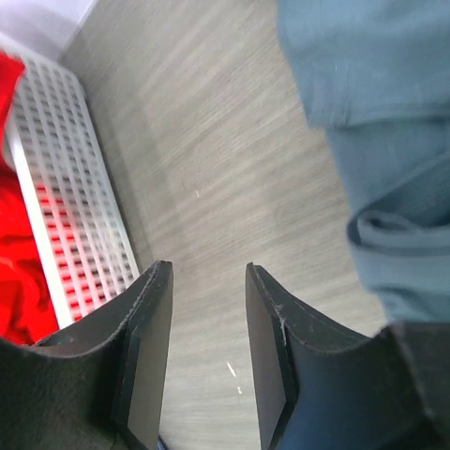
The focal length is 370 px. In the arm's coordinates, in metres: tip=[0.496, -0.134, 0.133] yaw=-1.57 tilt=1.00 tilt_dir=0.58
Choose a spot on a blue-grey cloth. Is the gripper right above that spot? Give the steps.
Blue-grey cloth: pixel (406, 82)
Spot straight below the gripper: (324, 242)
Offset right in the image ≈ 0.047 m
Offset up in the image ≈ 0.090 m
Image right, in the arm's axes = (cos(yaw), sin(yaw)) = (cos(-1.57), sin(-1.57)) = (0.001, -1.000)
Image up, in the arm's axes = (-sin(yaw), cos(yaw)) = (1.000, 0.001)
Move = offset right × image right + offset up × image up = 0.047 × (0.001, -1.000) + 0.090 × (1.000, 0.001) = (0.090, -0.047) m
New position = tip + move = (0.496, -0.134) + (0.090, -0.047) = (0.586, -0.181) m
Length of the move = √(0.090² + (-0.047)²) = 0.102 m
Lined up (within 0.02 m)? 0.102 ≥ 0.02, so no
